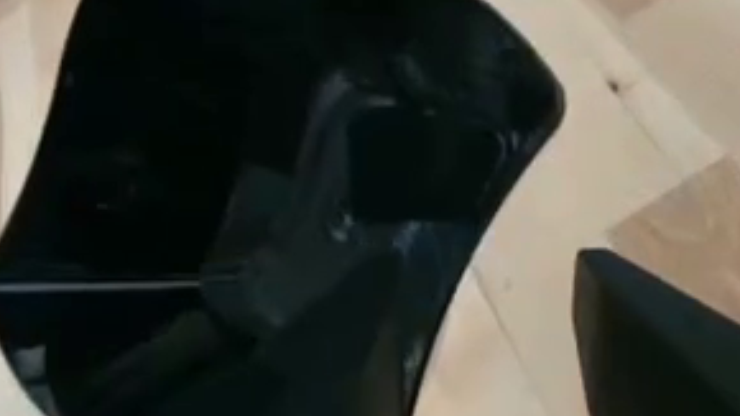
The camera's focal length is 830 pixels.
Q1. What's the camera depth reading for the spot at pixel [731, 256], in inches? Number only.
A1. 9.4

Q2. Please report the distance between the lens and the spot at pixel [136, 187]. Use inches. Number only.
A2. 5.7

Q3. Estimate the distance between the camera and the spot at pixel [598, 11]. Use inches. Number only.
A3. 12.3

